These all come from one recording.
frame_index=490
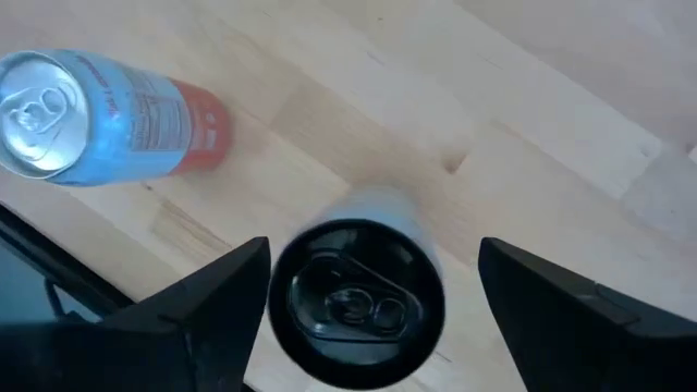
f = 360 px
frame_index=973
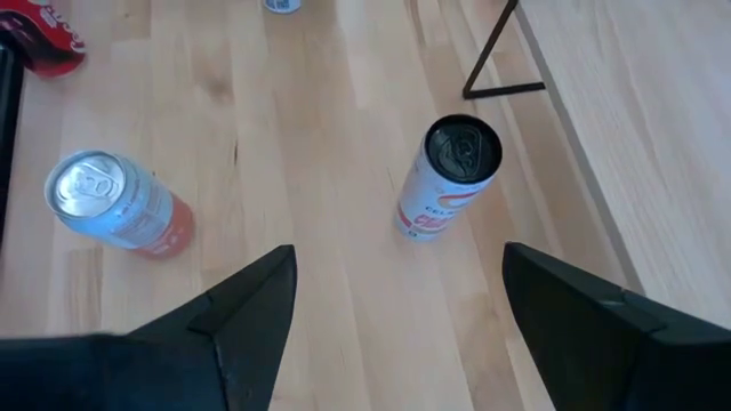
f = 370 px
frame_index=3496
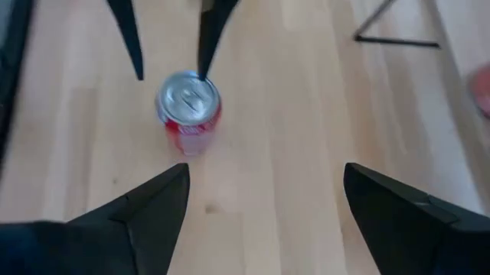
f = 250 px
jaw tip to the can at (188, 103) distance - 5.7 inches
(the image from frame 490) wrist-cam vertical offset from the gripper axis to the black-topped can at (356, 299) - down by 0.4 inches
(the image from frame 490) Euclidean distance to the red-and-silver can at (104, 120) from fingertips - 5.4 inches
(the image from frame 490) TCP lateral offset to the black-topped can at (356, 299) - left by 0.3 inches
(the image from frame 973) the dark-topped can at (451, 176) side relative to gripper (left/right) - right
